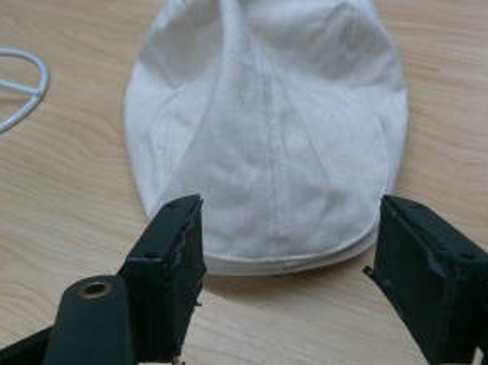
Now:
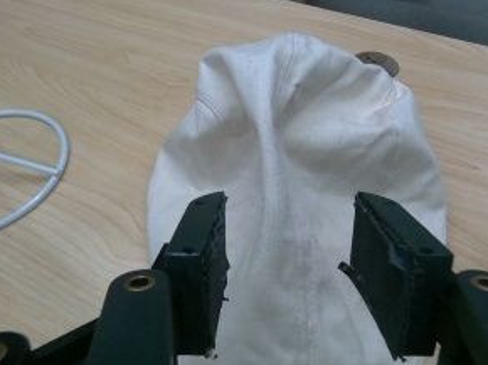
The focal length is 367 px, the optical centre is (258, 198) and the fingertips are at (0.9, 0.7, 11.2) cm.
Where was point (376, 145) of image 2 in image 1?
[332, 19]
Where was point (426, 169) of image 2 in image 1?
[384, 50]
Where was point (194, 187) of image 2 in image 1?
[168, 87]
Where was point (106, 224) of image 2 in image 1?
[86, 132]
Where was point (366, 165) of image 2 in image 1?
[325, 41]
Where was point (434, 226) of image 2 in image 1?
[397, 107]
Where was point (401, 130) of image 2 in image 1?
[355, 5]
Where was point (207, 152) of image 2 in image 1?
[179, 43]
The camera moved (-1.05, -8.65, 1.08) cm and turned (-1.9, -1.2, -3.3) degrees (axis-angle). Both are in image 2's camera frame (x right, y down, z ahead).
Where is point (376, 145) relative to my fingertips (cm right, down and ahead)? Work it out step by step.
In image 1: (332, 19)
Lens distortion: small
Without the rotation = (332, 19) rotated by (1.9, 1.2, 3.3) degrees = (352, 8)
Shift in y = 8 - 145 = -137 px
Pixels from centre = 8 - 198 = -190 px
Depth = (focal length * move down - pixels from centre * move ahead) / shift = (367 * (-8.65) - (-190) * 1.08) / (-137) = (-3174.55 - (-205.2)) / (-137) = -2969.35 / (-137) = 21.7 cm
Right of the camera = (x - centre x) * depth / focal length = (376 - 258) * 21.7 / 367 = 7.0 cm
Down from the camera = (y - centre y) * depth / focal length = (145 - 198) * 21.7 / 367 = -3.1 cm
Offset = (right, down, depth) - fingertips = (7.0, -3.1, 21.7) - (0.9, 0.7, 11.2) = (6.1, -3.8, 10.5) cm
If I closed now, would that point be between the fingertips? no
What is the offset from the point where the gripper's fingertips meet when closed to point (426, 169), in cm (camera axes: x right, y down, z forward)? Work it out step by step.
In image 1: (384, 50)
Lens distortion: small
Without the rotation = (384, 50) rotated by (1.9, 1.2, 3.3) degrees = (403, 42)
Shift in y = 42 - 169 = -127 px
Pixels from centre = 42 - 198 = -156 px
Depth = (focal length * move down - pixels from centre * move ahead) / shift = (367 * (-8.65) - (-156) * 1.08) / (-127) = (-3174.55 - (-168.48)) / (-127) = -3006.07 / (-127) = 23.7 cm
Right of the camera = (x - centre x) * depth / focal length = (426 - 258) * 23.7 / 367 = 10.8 cm
Down from the camera = (y - centre y) * depth / focal length = (169 - 198) * 23.7 / 367 = -1.9 cm
Offset = (right, down, depth) - fingertips = (10.8, -1.9, 23.7) - (0.9, 0.7, 11.2) = (9.9, -2.6, 12.5) cm
If I closed now, would that point be between the fingertips? no
